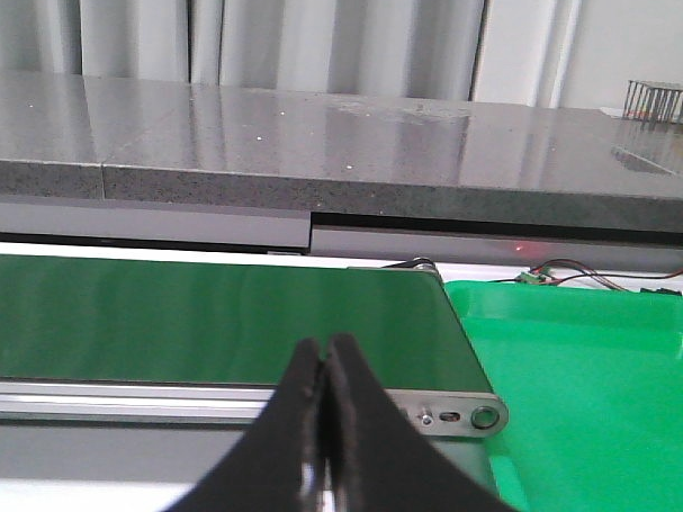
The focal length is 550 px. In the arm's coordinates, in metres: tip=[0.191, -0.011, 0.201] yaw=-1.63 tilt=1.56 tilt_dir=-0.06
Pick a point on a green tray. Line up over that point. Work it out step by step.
Green tray: at (582, 388)
Spot straight below the gripper: below the picture
Error right in the picture ~ 0.211 m
Error up in the picture ~ 0.268 m
Picture right, in the arm's axes = (cos(yaw), sin(yaw)) = (cos(-1.63), sin(-1.63)) = (-0.059, -0.998)
Picture up, in the arm's axes = (-sin(yaw), cos(yaw)) = (0.998, -0.059)
Move = error right * picture right + error up * picture up = 0.211 * (-0.059, -0.998) + 0.268 * (0.998, -0.059) = (0.255, -0.226) m
Target = tip + move = (0.191, -0.011) + (0.255, -0.226) = (0.446, -0.237) m
Length of the move = sqrt(0.255**2 + (-0.226)**2) = 0.341 m
Lined up before the move (within 0.02 m)? 0.341 >= 0.02, so no
